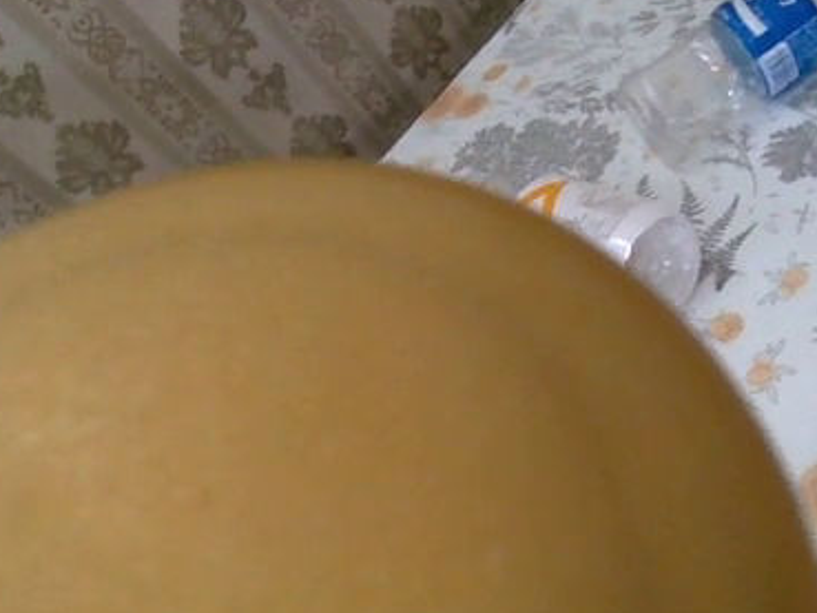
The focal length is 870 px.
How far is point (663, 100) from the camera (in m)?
0.550
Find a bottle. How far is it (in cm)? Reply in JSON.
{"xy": [762, 40], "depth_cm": 50.4}
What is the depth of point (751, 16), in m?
0.506
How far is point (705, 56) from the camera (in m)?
0.567
